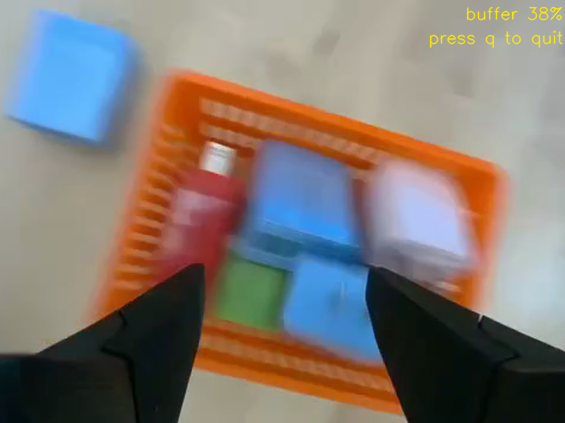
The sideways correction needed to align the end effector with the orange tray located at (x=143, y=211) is 2.1 inches left.
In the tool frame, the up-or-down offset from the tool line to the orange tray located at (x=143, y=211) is 0.1 inches up.
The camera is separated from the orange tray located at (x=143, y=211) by 6.2 inches.
